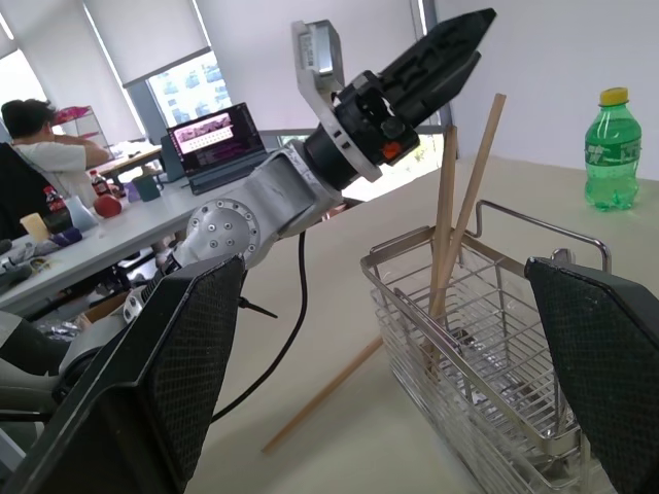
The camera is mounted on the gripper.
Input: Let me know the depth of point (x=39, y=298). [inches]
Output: 40.8 inches
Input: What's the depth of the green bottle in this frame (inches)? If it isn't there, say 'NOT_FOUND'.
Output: 20.7 inches
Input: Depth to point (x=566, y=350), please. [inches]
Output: 3.3 inches
